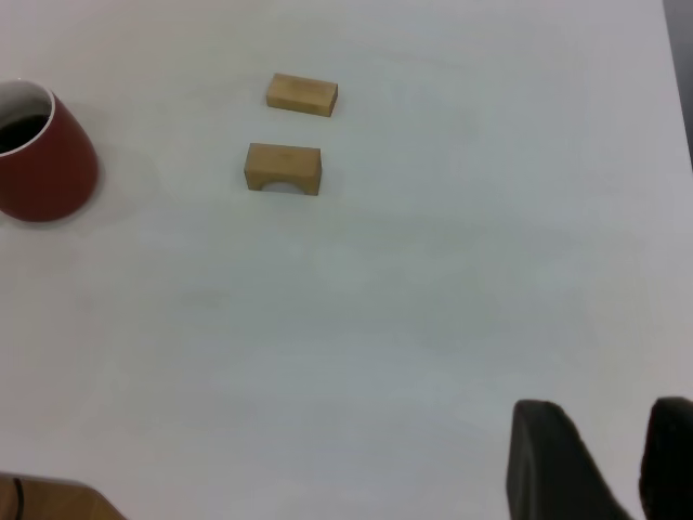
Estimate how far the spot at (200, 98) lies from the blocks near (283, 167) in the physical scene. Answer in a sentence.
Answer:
The estimated distance from the spot at (200, 98) to the blocks near (283, 167) is 15 cm.
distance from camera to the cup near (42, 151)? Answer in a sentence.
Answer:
The cup near (42, 151) has a depth from the camera of 51 cm.
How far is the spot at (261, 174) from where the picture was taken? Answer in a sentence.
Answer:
The camera is separated from the spot at (261, 174) by 56 cm.
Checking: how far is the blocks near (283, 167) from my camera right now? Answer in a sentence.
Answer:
The blocks near (283, 167) has a depth from the camera of 56 cm.
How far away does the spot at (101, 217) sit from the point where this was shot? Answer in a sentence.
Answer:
Measured from the camera, the spot at (101, 217) is 58 cm away.
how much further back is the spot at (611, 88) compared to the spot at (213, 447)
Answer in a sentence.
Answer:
Behind the spot at (213, 447), at a greater camera distance, sits the spot at (611, 88), by 17 cm.
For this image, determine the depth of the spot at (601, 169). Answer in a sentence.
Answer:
The spot at (601, 169) has a depth from the camera of 61 cm.
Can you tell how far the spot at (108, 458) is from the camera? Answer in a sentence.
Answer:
The camera sees the spot at (108, 458) at a depth of 48 cm.
